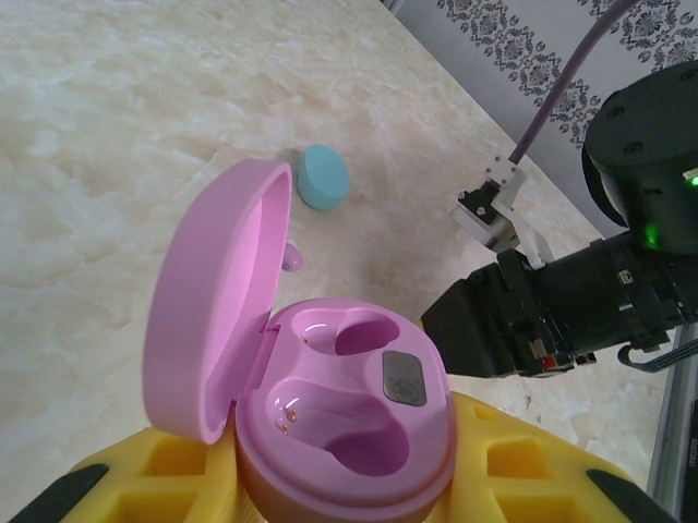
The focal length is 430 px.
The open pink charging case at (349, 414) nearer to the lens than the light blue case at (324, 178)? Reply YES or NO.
YES
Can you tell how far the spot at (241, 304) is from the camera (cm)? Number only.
9.7
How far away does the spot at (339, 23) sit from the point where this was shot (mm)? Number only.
591
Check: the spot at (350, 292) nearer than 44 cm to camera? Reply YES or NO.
YES
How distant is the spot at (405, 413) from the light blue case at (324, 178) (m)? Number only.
0.296
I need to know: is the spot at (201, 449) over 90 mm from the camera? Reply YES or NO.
NO
